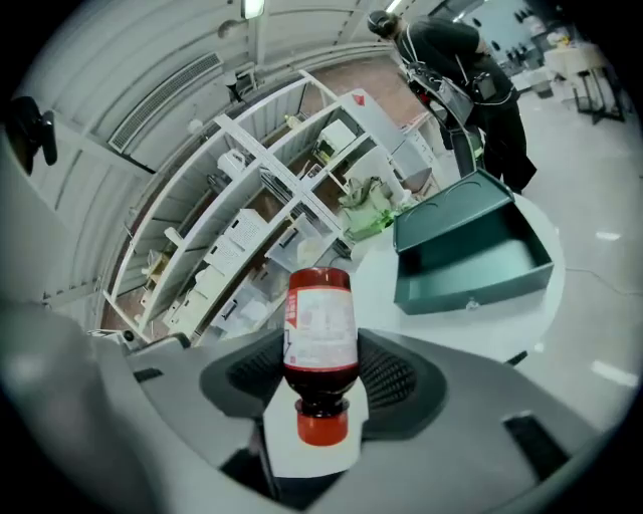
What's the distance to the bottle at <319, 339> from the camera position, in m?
~0.088 metres
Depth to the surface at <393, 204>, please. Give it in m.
~0.913 metres
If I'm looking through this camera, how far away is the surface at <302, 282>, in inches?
~4.0 inches
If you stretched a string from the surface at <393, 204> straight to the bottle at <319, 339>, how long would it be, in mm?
~1026 millimetres
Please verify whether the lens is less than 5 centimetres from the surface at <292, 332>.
no
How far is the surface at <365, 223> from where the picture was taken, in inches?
~40.0 inches
